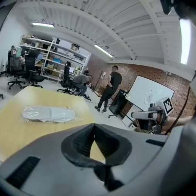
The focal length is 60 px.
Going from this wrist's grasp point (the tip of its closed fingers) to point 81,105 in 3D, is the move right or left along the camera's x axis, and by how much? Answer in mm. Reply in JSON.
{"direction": "left", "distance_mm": 151}

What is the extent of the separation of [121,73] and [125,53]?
1.159 meters

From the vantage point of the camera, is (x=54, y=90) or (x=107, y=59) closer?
(x=54, y=90)

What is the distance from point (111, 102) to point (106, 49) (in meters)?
3.207

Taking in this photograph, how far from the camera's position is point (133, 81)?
7.793 ft

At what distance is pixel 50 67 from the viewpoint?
201.3 centimetres

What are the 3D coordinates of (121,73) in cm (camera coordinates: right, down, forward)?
(134.2, -133.6, 295.7)

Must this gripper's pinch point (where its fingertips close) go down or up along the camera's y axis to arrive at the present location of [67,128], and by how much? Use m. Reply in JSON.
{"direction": "down", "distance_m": 0.109}

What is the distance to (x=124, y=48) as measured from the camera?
1862mm

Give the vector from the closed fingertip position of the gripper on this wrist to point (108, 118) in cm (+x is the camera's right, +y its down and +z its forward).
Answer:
(35.3, 65.6, 181.8)

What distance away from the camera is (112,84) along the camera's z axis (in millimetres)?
1821

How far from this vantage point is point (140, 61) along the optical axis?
2.117 meters

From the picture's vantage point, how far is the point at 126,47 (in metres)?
1.831

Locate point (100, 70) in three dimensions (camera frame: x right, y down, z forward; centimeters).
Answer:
(26.7, -234.4, 465.4)

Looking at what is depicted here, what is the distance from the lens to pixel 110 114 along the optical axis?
2.298 m

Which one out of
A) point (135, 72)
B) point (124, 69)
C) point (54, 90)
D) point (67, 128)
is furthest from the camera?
point (124, 69)

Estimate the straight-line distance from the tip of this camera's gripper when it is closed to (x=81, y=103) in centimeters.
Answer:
47.2

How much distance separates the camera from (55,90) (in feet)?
6.170

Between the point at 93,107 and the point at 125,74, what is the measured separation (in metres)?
2.308

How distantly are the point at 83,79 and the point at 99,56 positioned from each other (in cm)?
267.9

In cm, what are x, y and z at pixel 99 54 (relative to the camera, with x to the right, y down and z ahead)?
(15.7, -291.0, 334.9)

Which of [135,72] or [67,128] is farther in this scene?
[135,72]

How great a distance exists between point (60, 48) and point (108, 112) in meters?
3.992

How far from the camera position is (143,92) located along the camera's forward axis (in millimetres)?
1476

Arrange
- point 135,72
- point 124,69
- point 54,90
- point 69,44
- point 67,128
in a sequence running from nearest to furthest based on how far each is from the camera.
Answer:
point 67,128 → point 54,90 → point 135,72 → point 124,69 → point 69,44

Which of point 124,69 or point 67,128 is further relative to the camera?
point 124,69

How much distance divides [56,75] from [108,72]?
3521 mm
